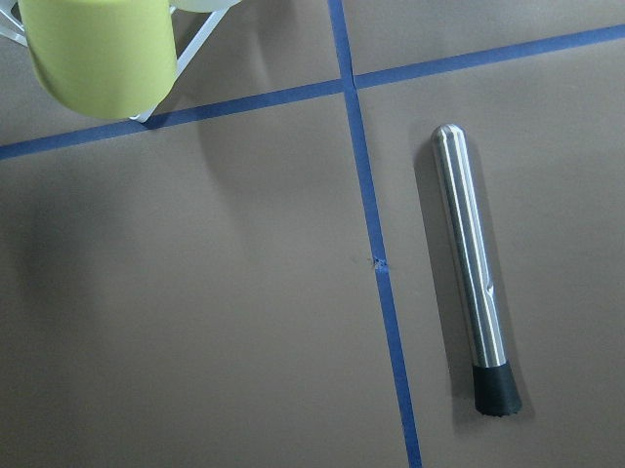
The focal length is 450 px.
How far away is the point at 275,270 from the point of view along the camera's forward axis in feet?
1.11

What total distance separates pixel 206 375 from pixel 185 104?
20.4cm

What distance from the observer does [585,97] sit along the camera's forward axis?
0.32 metres

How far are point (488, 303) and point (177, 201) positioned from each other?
236 mm

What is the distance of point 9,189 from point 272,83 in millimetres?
214

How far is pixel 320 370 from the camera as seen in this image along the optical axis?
34.4cm

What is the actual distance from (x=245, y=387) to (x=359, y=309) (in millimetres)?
106

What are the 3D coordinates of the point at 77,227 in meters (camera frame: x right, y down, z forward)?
(-0.177, -0.007, 0.342)

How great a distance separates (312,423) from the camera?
0.35 m

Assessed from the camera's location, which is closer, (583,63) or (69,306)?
(583,63)

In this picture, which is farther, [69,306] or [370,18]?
[69,306]

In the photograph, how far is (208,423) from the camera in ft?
1.15

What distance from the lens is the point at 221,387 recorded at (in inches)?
13.69

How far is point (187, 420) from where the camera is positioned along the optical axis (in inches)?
13.81

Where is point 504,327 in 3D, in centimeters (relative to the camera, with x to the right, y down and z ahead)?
(14.2, 6.7, 33.7)

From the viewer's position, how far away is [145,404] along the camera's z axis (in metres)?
0.35

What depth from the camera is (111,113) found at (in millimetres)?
239

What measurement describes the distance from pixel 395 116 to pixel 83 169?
234 mm

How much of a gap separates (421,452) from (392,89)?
274mm

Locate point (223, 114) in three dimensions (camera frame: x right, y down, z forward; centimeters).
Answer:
(-6.6, -8.9, 33.2)
